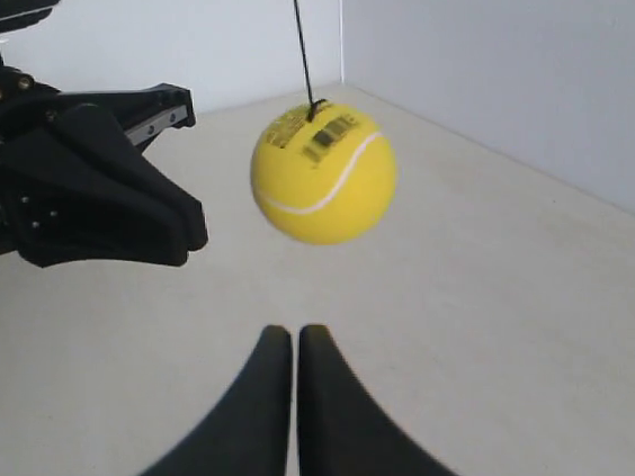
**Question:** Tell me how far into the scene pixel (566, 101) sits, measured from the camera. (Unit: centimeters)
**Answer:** Pixel (566, 101) sits about 59.1 cm away.

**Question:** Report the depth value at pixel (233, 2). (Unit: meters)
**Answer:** It's about 0.829 m away.

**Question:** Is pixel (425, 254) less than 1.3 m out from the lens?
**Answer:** Yes

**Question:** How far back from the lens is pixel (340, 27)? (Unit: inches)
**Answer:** The camera is 36.9 in from pixel (340, 27).

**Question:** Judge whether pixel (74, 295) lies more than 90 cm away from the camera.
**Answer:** No

